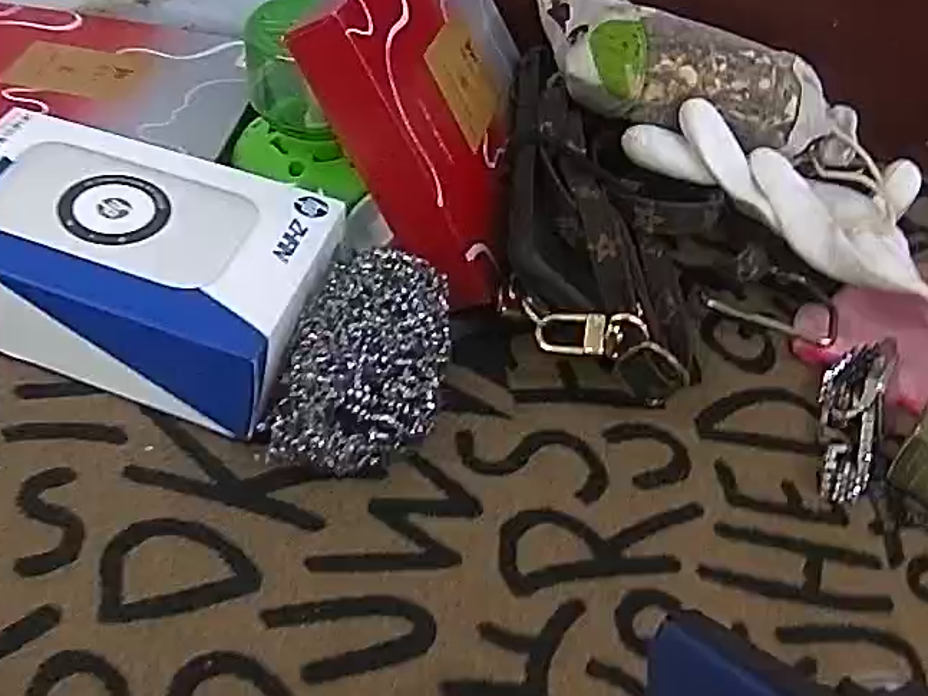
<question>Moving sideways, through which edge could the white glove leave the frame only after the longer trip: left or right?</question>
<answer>left</answer>
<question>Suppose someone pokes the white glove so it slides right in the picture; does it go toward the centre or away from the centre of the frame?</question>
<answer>away from the centre</answer>
